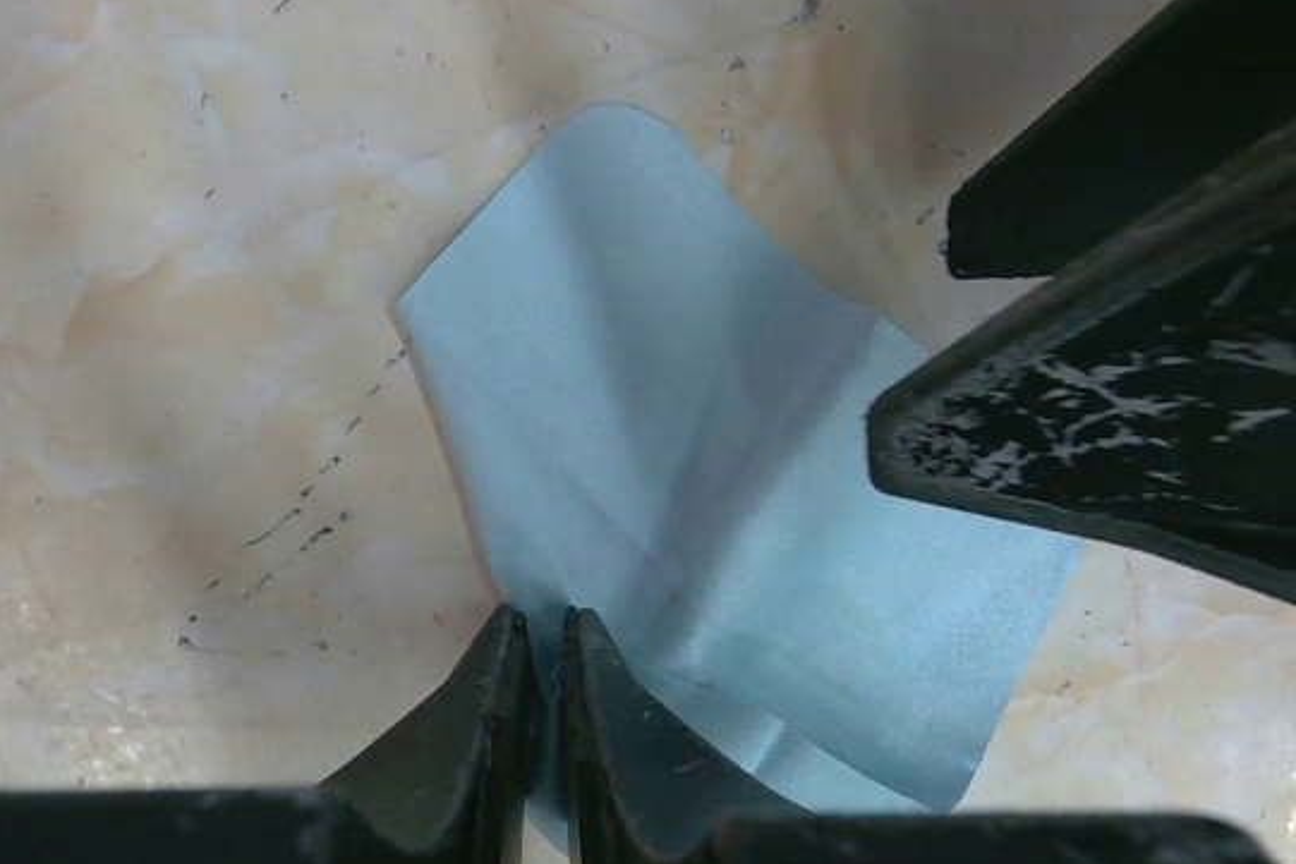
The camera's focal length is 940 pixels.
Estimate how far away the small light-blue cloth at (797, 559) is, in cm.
15.9
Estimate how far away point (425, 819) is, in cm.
7.1
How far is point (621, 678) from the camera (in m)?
0.113
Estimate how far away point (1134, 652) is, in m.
0.166
